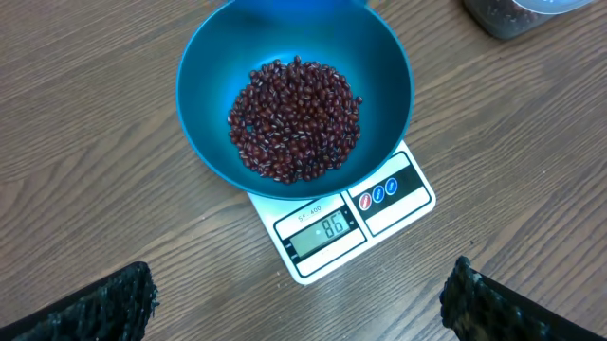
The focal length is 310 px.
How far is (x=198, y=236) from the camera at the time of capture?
289 mm

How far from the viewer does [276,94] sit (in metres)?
0.267

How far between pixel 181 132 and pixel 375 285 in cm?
24.2

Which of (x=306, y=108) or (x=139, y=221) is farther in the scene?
(x=139, y=221)

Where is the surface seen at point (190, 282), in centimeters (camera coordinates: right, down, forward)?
(-10.4, 10.1, 27.9)

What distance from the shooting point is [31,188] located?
0.296 meters

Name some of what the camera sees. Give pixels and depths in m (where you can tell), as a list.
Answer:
- blue bowl (210, 104): 0.255 m
- clear plastic tub (517, 11)
- white scale (398, 193): 0.287 m

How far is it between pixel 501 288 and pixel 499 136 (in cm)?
29.9

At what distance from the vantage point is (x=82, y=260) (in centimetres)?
28.1

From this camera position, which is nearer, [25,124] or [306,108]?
[306,108]

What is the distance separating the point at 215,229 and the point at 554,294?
32.4 centimetres

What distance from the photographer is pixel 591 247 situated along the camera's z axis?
0.297 metres

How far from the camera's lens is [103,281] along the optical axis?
0.251 ft

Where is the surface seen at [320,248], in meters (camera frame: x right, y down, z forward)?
(0.014, 0.069, 0.274)

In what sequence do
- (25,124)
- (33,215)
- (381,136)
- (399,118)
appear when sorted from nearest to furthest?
(399,118) < (381,136) < (33,215) < (25,124)

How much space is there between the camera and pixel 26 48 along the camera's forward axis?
0.332 metres

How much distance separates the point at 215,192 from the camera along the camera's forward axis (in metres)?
0.299

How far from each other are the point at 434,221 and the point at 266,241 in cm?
16.3
